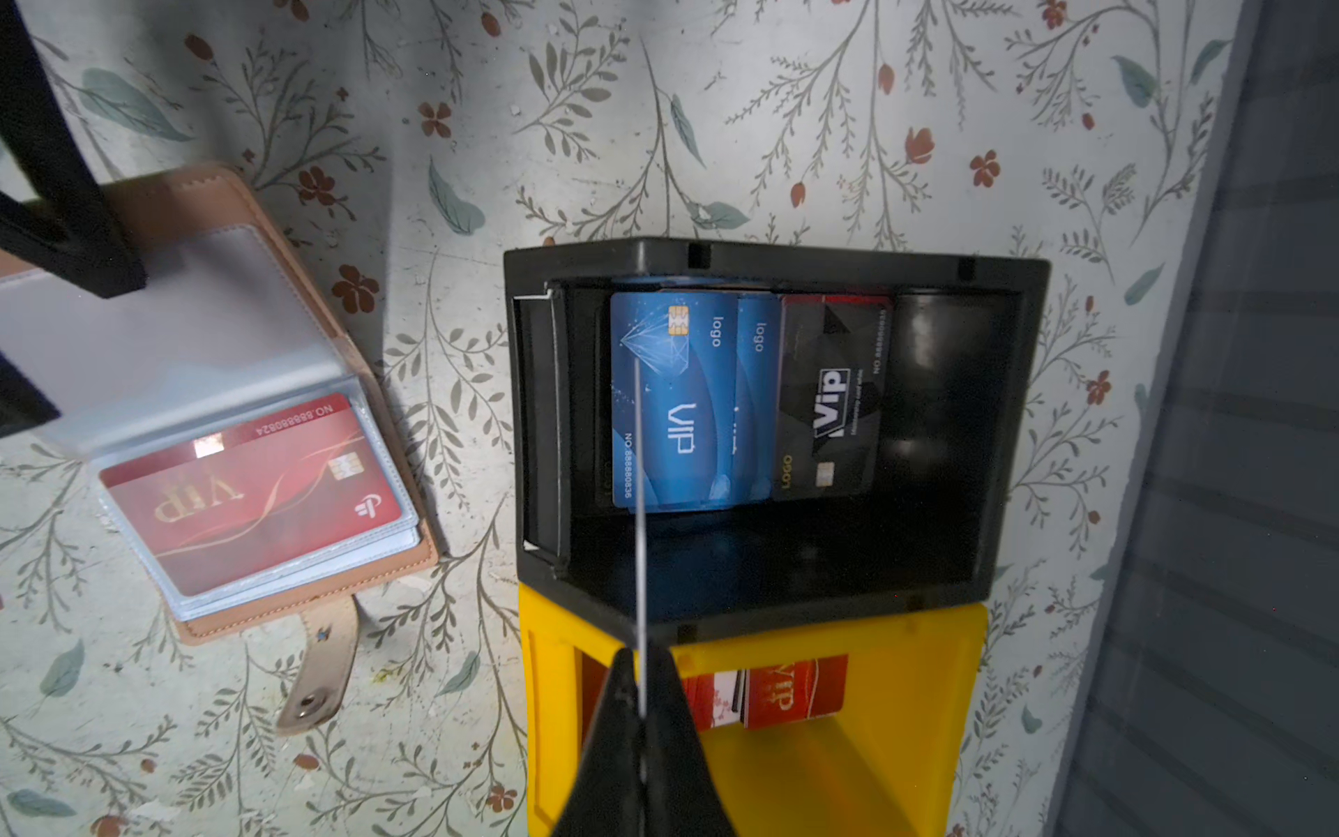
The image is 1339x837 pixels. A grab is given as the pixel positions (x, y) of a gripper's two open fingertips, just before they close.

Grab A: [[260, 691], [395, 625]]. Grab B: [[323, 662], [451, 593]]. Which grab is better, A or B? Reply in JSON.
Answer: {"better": "A", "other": "finger_hits_object"}

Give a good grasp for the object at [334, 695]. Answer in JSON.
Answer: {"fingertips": [[294, 612], [368, 708]]}

